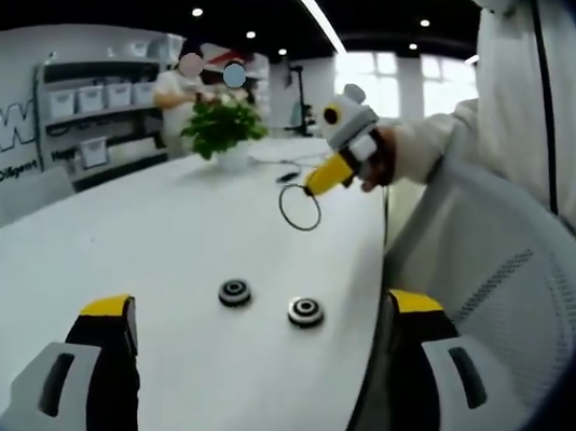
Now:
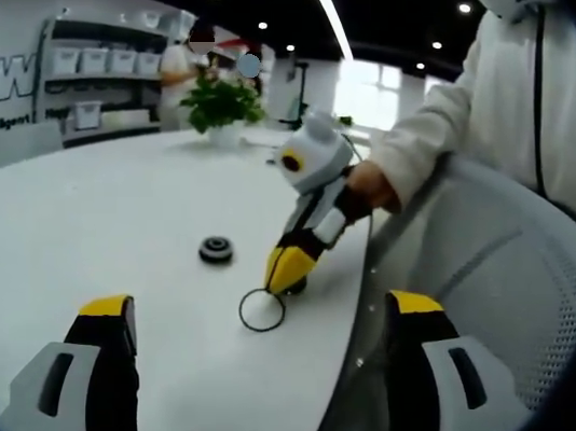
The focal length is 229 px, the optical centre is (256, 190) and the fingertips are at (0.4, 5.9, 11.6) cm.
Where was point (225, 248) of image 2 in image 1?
[243, 291]
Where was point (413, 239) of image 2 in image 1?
[429, 255]
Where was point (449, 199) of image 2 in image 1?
[461, 209]
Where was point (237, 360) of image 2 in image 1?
[259, 394]
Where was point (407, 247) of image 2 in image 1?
[423, 262]
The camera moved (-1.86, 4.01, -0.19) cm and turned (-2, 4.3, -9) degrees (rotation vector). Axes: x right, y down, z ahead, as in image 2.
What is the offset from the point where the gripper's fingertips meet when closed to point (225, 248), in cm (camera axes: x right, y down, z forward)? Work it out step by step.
In image 1: (243, 291)
Lens distortion: too large to triangulate
Estimated depth ≈ 27.8 cm
Right of the camera ≈ -3.8 cm
Down from the camera ≈ 7.2 cm
Offset = (right, down, depth) − fingertips = (-3.8, 7.2, 27.8) − (0.4, 5.9, 11.6) = (-4.2, 1.3, 16.2) cm
Between the fingers? no
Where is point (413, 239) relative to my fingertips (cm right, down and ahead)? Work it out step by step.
In image 1: (429, 255)
Lens distortion: too large to triangulate
Estimated depth ≈ 26.3 cm
Right of the camera ≈ 22.2 cm
Down from the camera ≈ 6.9 cm
Offset = (right, down, depth) − fingertips = (22.2, 6.9, 26.3) − (0.4, 5.9, 11.6) = (21.8, 1.0, 14.7) cm
Between the fingers? no
